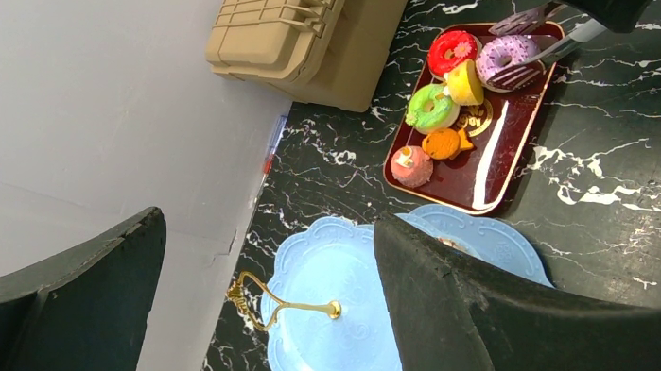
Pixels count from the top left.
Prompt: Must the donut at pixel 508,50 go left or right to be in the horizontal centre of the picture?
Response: Left.

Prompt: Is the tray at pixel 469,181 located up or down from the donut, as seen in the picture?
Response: Down.

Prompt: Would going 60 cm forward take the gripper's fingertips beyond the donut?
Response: Yes.

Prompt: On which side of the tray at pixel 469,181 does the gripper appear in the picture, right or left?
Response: Left.

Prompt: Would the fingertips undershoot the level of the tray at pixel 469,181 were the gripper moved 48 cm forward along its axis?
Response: No.

